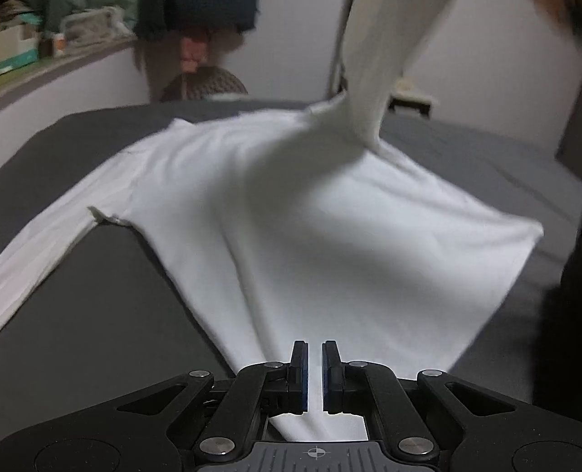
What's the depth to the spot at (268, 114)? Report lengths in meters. Close to 0.653 m.
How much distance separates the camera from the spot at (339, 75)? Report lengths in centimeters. The depth is 177.9 cm.
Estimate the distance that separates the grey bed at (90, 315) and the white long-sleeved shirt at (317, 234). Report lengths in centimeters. They're about 24.8 cm apart.
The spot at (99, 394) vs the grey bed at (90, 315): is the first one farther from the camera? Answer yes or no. no
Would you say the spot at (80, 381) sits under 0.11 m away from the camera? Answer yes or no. no
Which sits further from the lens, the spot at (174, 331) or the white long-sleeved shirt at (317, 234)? The more distant is the white long-sleeved shirt at (317, 234).
